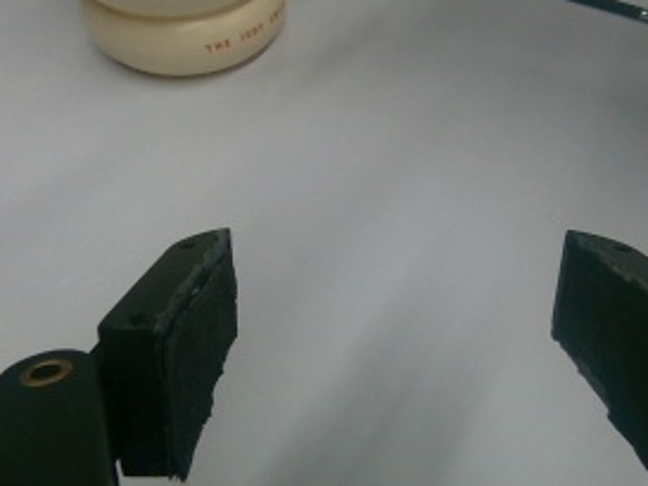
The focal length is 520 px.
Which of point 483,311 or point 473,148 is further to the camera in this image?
point 473,148

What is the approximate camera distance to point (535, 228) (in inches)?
8.46

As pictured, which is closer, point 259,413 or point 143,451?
point 143,451

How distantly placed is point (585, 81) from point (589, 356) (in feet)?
0.749

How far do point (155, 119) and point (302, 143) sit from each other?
2.76 inches

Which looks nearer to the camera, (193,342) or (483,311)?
(193,342)

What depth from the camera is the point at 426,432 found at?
17.0cm

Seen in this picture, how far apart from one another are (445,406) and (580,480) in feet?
0.157

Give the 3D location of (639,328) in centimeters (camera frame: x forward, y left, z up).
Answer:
(7.6, -4.8, -1.3)

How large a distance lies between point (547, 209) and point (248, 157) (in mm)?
134

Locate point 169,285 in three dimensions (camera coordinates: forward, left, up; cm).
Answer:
(8.1, 2.3, -0.7)

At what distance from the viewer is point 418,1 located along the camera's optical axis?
301 millimetres

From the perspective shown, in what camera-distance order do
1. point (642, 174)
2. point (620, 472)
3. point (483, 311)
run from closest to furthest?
point (620, 472) < point (483, 311) < point (642, 174)

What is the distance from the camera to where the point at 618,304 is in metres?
0.081

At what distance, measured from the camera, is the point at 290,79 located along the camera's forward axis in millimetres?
261

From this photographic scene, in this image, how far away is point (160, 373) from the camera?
0.234ft

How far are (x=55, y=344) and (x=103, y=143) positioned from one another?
9.5 centimetres

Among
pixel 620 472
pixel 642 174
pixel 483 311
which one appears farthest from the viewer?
pixel 642 174

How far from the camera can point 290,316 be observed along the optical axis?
0.192m

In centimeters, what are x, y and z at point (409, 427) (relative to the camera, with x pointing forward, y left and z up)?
(17.1, -2.9, -6.1)

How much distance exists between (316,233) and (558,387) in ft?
0.352

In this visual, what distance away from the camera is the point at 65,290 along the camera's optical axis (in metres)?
0.196

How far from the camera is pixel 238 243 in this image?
20.9 centimetres
